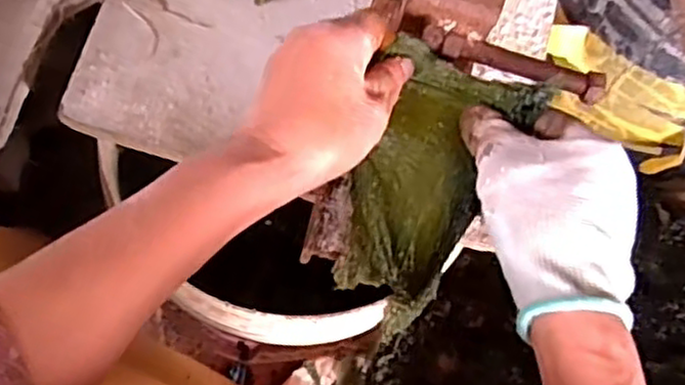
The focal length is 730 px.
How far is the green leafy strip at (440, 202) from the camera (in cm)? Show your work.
Endpoints: (534, 83), (385, 333)
Physical size ≈ 17.4 cm
Size in the image = √((534 − 385)² + (333 − 83)²) = 291 px
Depth = focal length × physical size ÷ size in the image = 730 × 17.4 ÷ 291 = 43.6 cm
